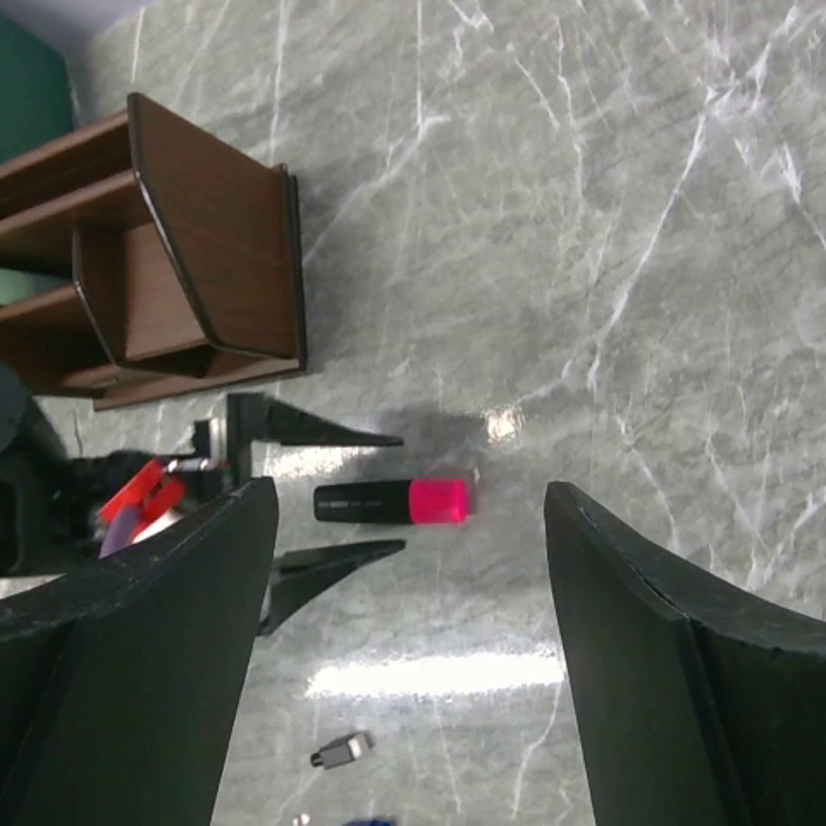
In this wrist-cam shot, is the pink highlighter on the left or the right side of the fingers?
left

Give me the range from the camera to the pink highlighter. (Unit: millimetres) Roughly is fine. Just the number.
415

